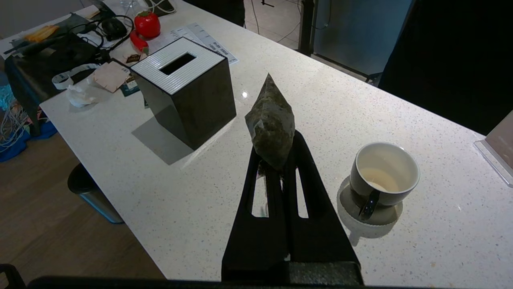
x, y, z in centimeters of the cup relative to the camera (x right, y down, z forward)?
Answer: (20.4, 4.4, 41.1)
